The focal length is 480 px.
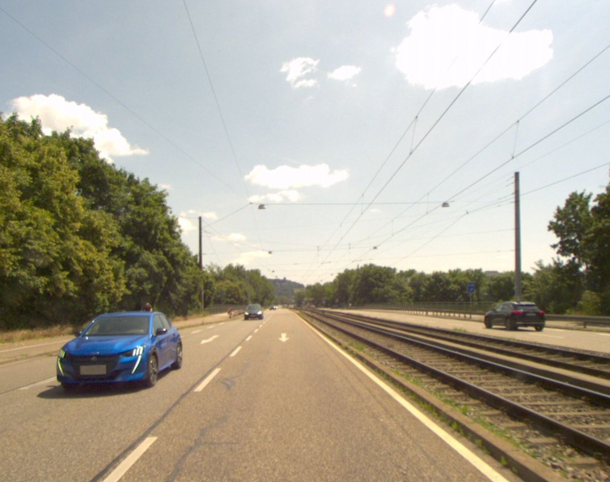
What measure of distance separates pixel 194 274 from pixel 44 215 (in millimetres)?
26354

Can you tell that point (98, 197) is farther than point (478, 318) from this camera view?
No

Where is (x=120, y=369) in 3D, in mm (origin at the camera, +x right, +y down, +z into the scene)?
(-3311, 2284, 8196)

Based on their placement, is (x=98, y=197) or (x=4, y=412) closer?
(x=4, y=412)

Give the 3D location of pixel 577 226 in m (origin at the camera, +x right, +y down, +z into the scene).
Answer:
(21.16, -0.82, 39.70)

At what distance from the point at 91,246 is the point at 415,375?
70.9ft

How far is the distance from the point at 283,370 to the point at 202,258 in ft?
160

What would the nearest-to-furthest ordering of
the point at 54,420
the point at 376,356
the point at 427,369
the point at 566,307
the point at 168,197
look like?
the point at 54,420
the point at 427,369
the point at 376,356
the point at 566,307
the point at 168,197

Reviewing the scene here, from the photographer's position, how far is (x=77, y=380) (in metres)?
8.09

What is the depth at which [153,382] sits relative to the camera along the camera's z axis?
8.94 m

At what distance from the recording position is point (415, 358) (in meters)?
13.8

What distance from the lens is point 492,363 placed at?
465 inches

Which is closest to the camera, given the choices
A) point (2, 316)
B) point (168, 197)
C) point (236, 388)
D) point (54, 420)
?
point (54, 420)

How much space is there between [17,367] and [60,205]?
14.8 m

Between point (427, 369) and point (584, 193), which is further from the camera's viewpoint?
point (584, 193)

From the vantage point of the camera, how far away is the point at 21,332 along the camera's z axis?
813 inches

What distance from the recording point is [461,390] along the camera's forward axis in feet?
26.7

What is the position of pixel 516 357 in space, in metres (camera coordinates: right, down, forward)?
(5.42, 3.06, 12.55)

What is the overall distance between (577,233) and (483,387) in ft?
118

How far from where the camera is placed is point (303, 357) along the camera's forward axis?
14050 mm

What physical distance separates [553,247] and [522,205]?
4.62 metres

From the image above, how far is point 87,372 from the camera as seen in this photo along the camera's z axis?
8.14 metres

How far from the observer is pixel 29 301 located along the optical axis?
22.0 meters
